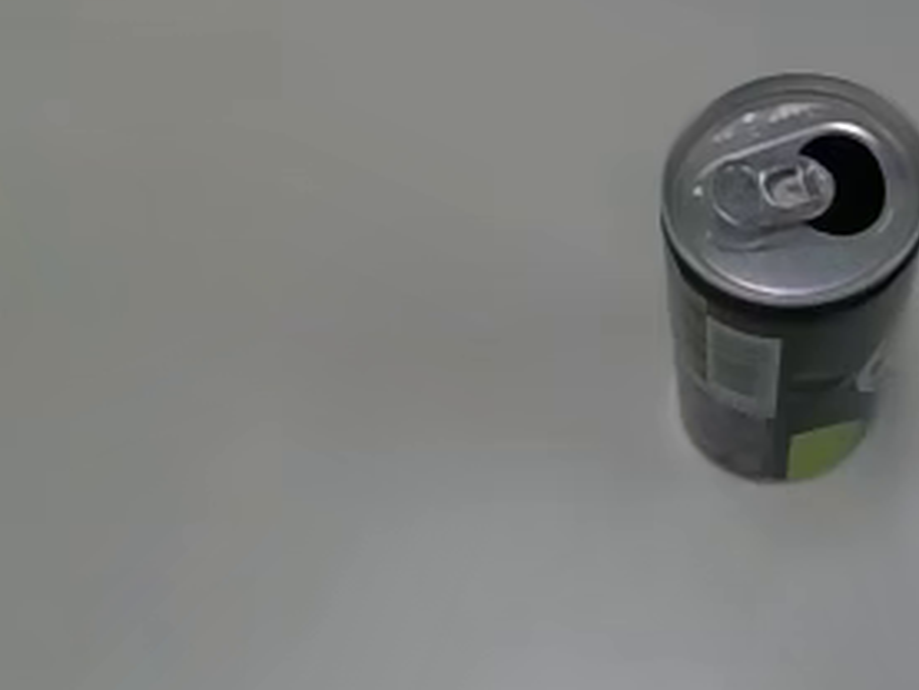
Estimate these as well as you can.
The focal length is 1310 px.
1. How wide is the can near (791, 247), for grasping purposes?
The can near (791, 247): about 5.1 cm.
